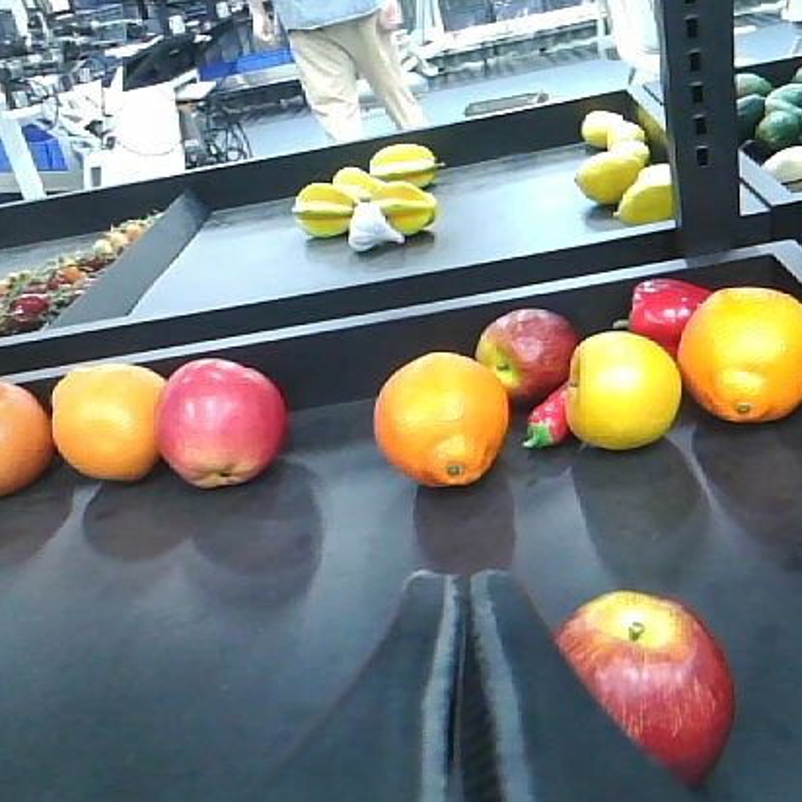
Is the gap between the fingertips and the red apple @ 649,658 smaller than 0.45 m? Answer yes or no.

yes

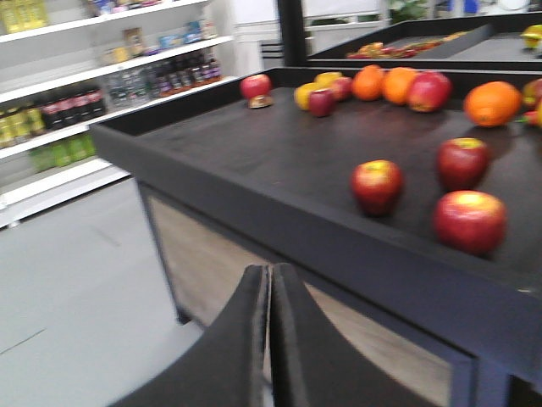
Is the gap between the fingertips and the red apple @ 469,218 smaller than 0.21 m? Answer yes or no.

no

